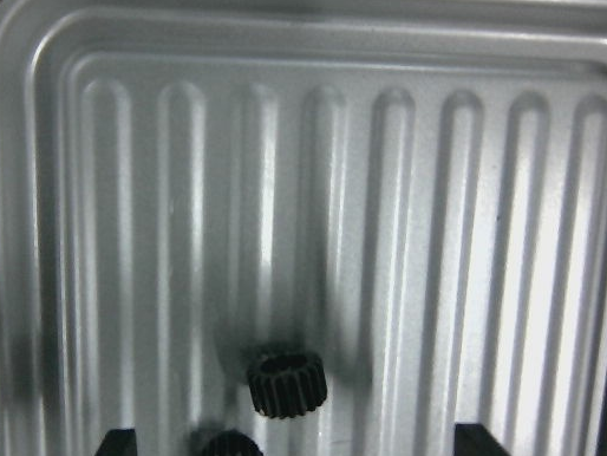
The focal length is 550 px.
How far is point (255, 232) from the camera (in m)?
0.17
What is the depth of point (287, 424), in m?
0.17
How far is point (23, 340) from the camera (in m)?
0.16
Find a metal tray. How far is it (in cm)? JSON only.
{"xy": [533, 195], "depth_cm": 17.0}
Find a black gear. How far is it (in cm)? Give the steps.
Position in the image: (284, 383)
Edge pixels: (249, 387), (325, 382)
Span in the image = sqrt((325 - 249)^2 + (387 - 382)^2) = 76 px
Real span: about 2.2 cm
Distance from the camera = focal length * real span / span in the image = 550 * 2.2 / 76 = 15.9 cm
